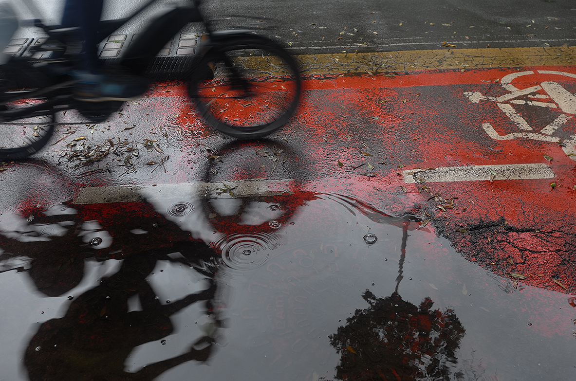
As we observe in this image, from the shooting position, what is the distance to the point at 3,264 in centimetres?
286

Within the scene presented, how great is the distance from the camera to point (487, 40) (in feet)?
19.4

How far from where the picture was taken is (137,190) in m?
3.52

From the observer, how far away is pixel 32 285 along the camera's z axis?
8.87ft

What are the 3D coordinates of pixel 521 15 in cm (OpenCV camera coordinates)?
(407, -305, 670)

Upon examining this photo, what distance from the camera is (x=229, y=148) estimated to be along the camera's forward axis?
157 inches

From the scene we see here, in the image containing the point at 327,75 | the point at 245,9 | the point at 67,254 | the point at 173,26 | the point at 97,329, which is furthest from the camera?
the point at 245,9

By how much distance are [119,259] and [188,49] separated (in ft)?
12.7

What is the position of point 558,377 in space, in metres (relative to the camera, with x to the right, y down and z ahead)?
(1.53, 1.05, 2.16)

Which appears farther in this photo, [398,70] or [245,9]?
[245,9]

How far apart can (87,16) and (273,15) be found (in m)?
4.27

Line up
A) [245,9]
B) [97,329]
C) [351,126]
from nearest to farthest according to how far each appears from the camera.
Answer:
[97,329], [351,126], [245,9]

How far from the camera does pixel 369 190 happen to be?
341 centimetres

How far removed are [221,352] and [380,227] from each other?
1518 mm

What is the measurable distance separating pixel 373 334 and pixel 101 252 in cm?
206

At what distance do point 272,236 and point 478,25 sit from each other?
564cm

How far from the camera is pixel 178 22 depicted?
346 centimetres

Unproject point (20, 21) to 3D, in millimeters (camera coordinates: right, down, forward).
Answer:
(-2363, -1491, 3385)

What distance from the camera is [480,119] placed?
4281 mm

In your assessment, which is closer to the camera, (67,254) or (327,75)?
(67,254)

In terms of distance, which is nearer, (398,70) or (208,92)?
(208,92)

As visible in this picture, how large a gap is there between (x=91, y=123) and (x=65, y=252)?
1458 mm

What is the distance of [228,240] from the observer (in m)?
3.00
